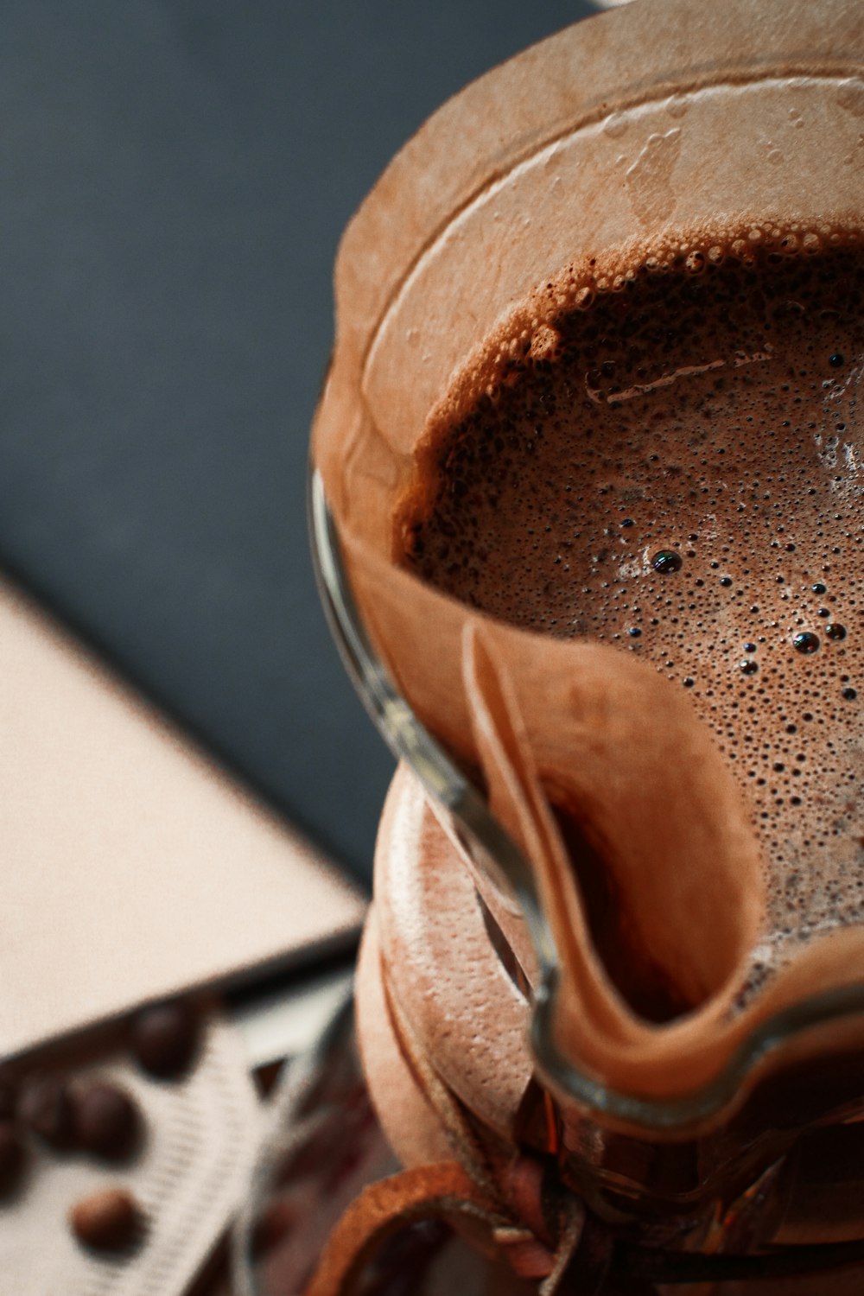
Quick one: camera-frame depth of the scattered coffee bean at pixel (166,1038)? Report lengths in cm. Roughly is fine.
26 cm.
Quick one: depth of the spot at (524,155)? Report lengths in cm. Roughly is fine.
17 cm.
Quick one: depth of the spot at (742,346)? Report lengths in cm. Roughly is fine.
19 cm.
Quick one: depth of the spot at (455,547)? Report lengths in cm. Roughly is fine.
17 cm.
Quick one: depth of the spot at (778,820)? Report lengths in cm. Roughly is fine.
17 cm.
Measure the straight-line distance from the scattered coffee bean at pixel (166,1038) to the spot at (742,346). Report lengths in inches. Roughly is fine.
5 in.
